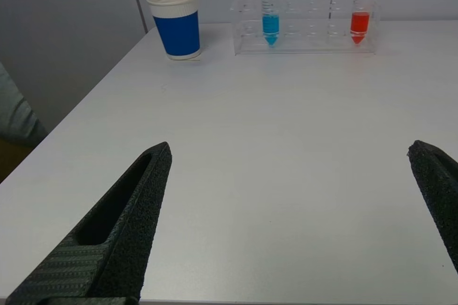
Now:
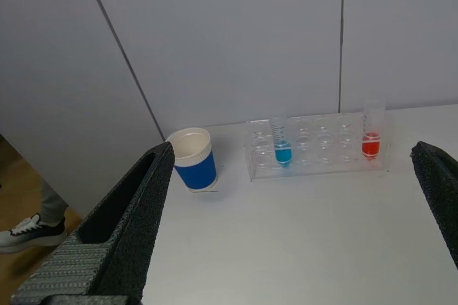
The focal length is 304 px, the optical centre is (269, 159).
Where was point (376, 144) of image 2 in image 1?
[365, 20]
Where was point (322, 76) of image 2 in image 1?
out of view
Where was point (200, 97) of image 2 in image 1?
out of view
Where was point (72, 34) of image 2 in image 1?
out of view
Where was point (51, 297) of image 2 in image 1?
on the gripper
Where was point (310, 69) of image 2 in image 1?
out of view
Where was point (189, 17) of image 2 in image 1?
out of view
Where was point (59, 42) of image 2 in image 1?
out of view
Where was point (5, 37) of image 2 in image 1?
out of view
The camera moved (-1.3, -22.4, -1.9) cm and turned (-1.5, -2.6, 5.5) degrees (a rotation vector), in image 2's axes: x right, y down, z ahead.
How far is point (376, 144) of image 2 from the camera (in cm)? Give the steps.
Same point in image 1: (365, 20)
Lens distortion: small
Corrected for the turn = (365, 20) rotated by (1.5, 2.6, -5.5) degrees = (367, -1)
Parallax in y = -1 - 144 = -145 px
Pixels from centre = -1 - 159 = -160 px
Depth = (focal length × move down - pixels from centre × move ahead) / parallax = (304 × (-22.4) - (-160) × (-1.9)) / (-145) = (-6809.6 - 304) / (-145) = -7113.6 / (-145) = 49.1 cm
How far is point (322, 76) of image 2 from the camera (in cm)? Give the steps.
Same point in image 1: out of view, so can't triangulate
Estimated depth ≈ 60.1 cm
